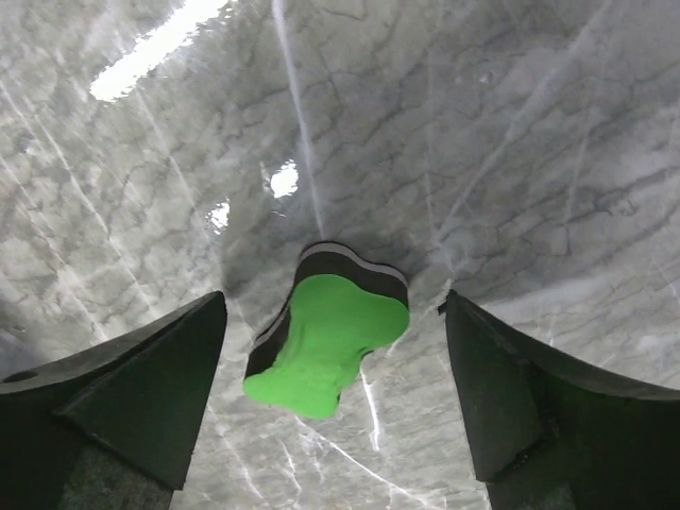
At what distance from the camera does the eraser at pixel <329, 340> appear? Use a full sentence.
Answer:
From the lens, the eraser at pixel <329, 340> is about 5.4 inches away.
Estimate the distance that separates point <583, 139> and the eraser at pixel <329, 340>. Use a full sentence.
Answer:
The real-world distance between point <583, 139> and the eraser at pixel <329, 340> is approximately 3.7 inches.
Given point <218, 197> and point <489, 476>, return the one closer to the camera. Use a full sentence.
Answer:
Of point <218, 197> and point <489, 476>, the one in front from the camera's view is point <489, 476>.
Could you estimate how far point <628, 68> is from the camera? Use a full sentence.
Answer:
The range from the camera to point <628, 68> is 3.9 inches.
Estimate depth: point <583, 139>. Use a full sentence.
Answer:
The distance between the lens and point <583, 139> is 4.4 inches.
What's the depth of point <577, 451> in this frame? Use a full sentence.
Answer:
Point <577, 451> is at a depth of 2.5 inches.
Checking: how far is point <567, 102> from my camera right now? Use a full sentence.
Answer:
In this image, the depth of point <567, 102> is roughly 4.2 inches.
